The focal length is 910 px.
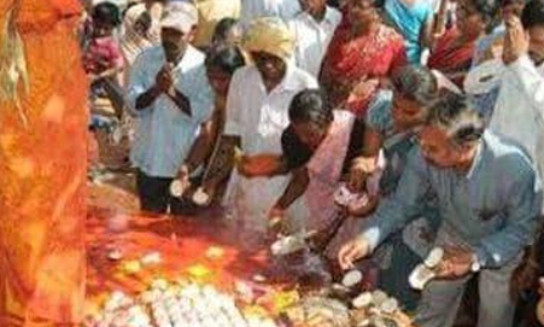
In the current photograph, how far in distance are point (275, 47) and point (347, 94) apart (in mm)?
938

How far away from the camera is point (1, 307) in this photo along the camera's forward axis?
360 cm

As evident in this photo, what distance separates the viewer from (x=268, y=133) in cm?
478

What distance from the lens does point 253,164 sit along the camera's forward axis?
15.6ft

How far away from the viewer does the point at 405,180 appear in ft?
13.9

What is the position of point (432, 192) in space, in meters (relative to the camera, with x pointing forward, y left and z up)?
(4.24, -0.75, -0.14)

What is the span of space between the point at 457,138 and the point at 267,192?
139 centimetres

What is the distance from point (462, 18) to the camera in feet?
19.4

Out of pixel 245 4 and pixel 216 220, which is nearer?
pixel 216 220

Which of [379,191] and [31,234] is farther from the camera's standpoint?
[379,191]

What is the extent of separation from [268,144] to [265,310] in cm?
128

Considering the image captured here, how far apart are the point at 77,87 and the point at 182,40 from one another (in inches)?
83.7

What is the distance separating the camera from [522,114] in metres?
4.68

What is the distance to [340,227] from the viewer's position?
4.43 metres

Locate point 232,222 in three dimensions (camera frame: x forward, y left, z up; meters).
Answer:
(4.75, 0.21, -0.31)

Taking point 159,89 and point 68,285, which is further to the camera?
point 159,89

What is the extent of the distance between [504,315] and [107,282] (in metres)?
1.90

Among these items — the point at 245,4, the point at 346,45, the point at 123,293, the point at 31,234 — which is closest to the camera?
the point at 31,234

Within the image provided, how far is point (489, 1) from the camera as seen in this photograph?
19.0 ft

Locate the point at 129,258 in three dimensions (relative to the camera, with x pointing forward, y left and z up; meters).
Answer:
(4.18, 0.65, -0.43)

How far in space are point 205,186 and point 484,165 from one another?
67.2 inches

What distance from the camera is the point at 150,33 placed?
7319 millimetres

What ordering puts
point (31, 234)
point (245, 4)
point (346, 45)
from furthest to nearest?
1. point (245, 4)
2. point (346, 45)
3. point (31, 234)
